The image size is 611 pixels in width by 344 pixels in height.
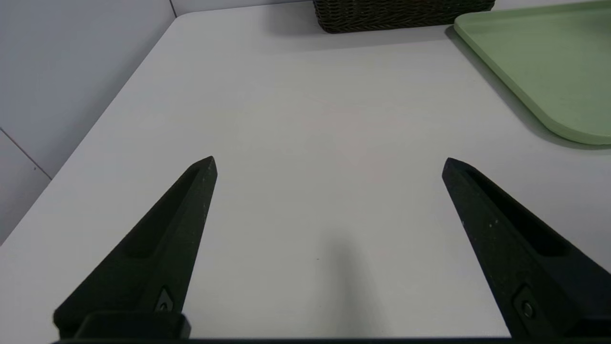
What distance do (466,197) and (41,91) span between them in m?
0.374

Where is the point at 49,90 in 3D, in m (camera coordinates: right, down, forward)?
(-0.254, -0.083, 0.303)

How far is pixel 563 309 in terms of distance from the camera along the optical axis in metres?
0.066

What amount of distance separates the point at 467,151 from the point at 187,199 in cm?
23.3

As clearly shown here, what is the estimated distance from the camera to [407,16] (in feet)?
1.374

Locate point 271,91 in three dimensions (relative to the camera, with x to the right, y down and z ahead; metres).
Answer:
(-0.038, -0.093, 0.346)

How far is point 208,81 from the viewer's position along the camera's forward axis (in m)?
0.376

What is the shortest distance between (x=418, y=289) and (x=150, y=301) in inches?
6.05

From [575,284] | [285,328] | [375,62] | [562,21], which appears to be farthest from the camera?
[562,21]

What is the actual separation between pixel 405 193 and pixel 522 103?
16.5 centimetres

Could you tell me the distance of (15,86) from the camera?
10.64 inches

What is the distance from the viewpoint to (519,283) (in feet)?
0.262

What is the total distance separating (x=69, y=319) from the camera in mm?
57

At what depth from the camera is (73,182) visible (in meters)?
0.270

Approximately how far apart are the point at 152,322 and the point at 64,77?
0.373 metres

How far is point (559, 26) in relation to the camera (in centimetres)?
38.3

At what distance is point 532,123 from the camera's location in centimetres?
26.6

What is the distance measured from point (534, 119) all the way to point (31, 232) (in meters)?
0.425

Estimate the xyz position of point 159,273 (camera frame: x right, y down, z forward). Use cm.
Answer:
(-3.3, 2.2, 6.9)

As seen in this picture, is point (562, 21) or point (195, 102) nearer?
point (195, 102)

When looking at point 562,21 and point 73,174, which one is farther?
point 562,21

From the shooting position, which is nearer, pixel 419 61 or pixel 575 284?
pixel 575 284

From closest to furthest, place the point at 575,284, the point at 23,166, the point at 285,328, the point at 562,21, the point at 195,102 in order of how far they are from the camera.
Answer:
the point at 575,284
the point at 285,328
the point at 23,166
the point at 195,102
the point at 562,21
